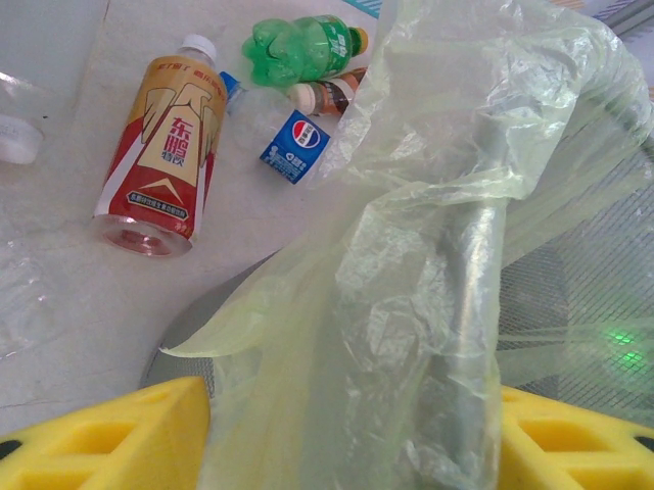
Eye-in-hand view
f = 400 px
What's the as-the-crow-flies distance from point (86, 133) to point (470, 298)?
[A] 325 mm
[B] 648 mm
A
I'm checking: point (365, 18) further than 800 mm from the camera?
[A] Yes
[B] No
B
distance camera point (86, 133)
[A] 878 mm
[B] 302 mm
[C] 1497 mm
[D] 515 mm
B
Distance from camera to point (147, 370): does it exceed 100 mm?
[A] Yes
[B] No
A
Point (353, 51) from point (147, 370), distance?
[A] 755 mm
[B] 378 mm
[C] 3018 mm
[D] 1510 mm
B
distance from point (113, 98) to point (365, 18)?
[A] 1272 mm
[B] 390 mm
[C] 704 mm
B
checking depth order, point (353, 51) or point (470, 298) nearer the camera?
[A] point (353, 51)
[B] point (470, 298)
B
